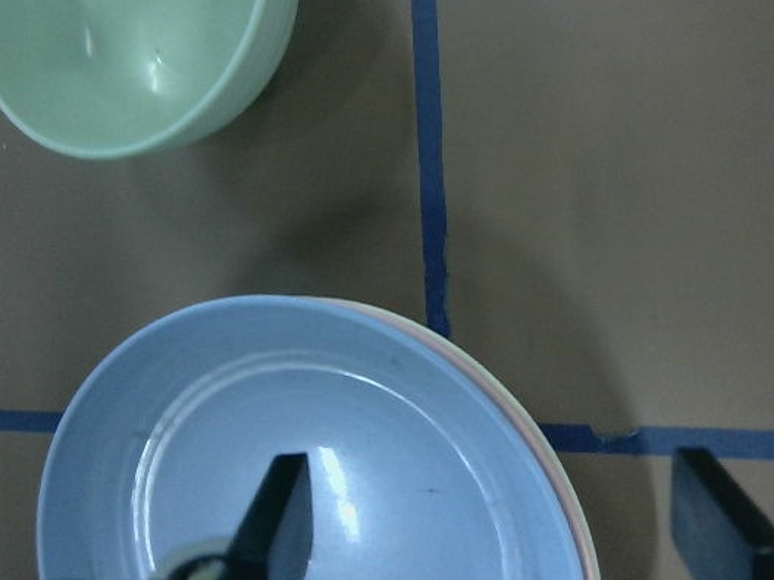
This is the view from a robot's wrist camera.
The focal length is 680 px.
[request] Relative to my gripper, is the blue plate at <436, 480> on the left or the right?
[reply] left
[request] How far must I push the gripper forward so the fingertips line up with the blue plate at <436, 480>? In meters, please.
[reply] 0.088 meters
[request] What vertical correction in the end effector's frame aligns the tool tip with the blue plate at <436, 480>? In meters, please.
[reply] down: 0.046 meters
